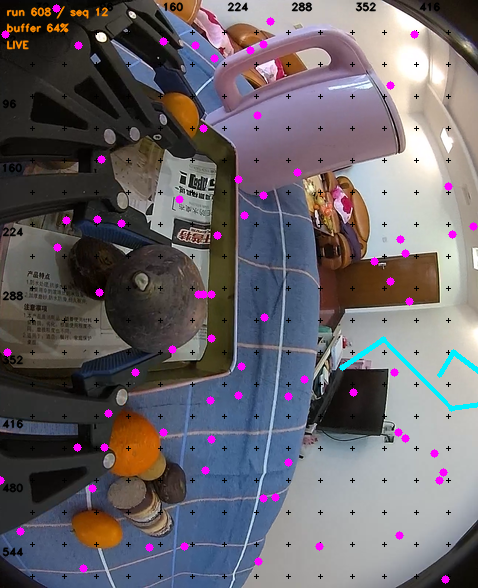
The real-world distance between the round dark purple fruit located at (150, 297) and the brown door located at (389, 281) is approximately 4.247 m.
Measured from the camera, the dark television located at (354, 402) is 1.274 m away.
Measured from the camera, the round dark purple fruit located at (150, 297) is 0.080 m away.
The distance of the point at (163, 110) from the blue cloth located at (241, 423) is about 0.255 m.
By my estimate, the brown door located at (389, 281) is 3.176 m from the camera.
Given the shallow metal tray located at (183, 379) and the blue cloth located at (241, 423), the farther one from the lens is the blue cloth.
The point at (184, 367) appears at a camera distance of 0.174 m.
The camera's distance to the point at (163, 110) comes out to 0.088 m.
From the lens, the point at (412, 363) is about 1.635 m away.
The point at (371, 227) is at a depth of 3.136 m.
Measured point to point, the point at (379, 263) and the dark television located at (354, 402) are 2.936 m apart.
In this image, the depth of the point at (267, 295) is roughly 0.240 m.
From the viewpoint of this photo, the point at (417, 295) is 2.879 m away.
